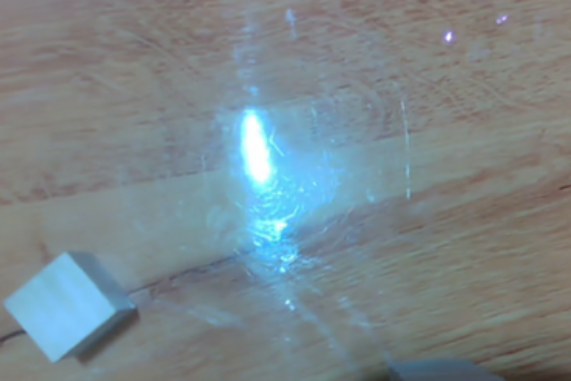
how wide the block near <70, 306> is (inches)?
Just about 1.4 in.
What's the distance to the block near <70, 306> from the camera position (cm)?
Estimated at 25.9 cm.
